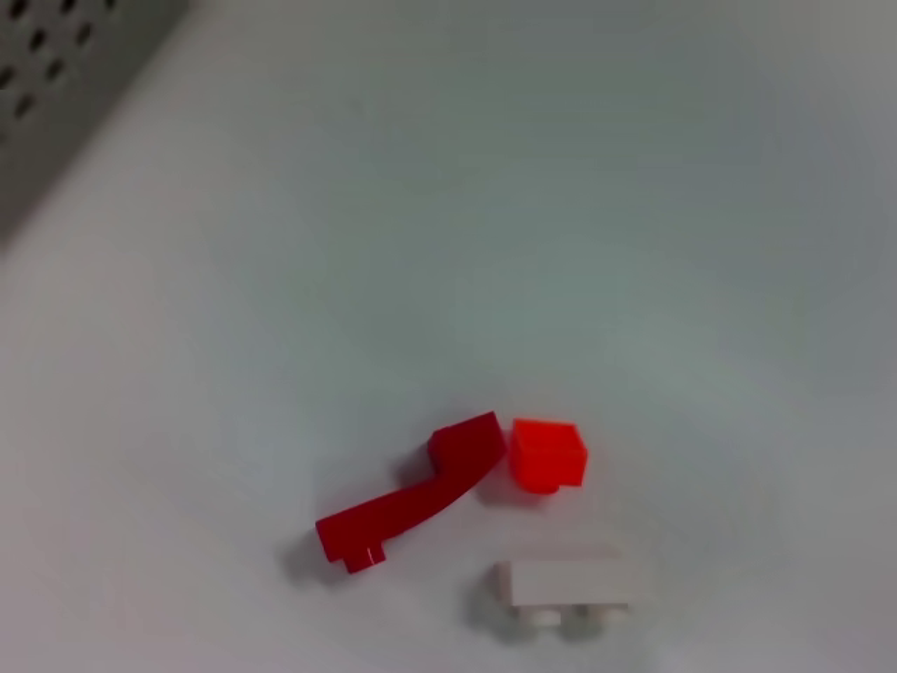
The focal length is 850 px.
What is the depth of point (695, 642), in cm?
20.3
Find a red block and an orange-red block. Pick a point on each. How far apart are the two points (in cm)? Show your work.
Red block: pixel (466, 449), depth ≈ 19.5 cm
Orange-red block: pixel (550, 454), depth ≈ 19.4 cm
Offset across the image ≈ 1.9 cm
Depth offset = 19.5 − 19.4 = 0.1 cm
Distance = √(offset across the image² + depth offset²) = √(1.9² + 0.1²) = 1.9 cm
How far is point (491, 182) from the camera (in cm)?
22.6
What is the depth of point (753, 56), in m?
0.244
